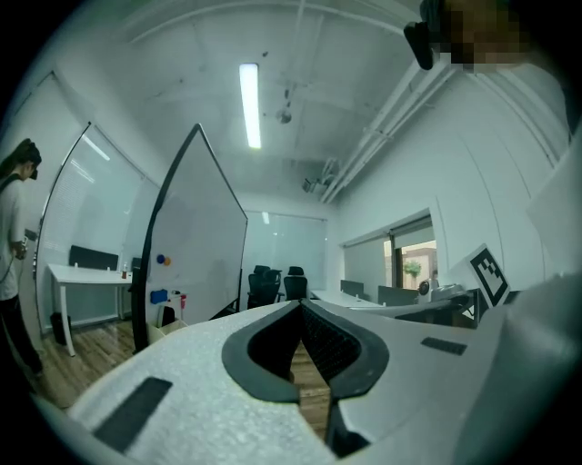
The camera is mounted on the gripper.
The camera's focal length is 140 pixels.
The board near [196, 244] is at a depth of 0.57 m.
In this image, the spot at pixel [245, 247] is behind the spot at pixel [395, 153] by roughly 1.21 m.
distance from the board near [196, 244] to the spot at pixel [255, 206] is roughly 2.58 m
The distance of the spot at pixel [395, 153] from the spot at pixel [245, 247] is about 3.11 m.
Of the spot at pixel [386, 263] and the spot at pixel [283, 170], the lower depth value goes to the spot at pixel [386, 263].
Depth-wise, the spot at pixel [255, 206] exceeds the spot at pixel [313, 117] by 1.12 m.
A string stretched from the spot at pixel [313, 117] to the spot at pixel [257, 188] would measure 1.94 m.
